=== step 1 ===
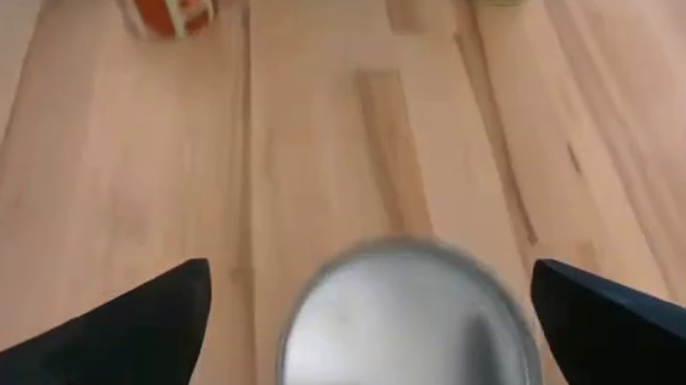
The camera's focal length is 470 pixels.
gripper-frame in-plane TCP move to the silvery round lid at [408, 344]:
1 centimeter to the right, 2 centimeters down
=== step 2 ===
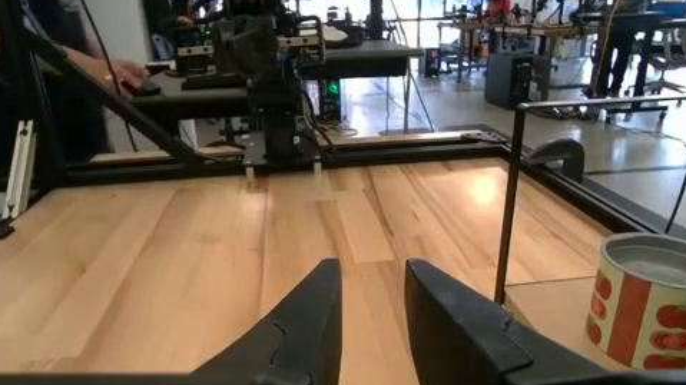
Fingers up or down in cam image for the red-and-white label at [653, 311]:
Down
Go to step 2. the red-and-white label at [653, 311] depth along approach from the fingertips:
12 centimeters
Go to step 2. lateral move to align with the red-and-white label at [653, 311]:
16 centimeters to the right
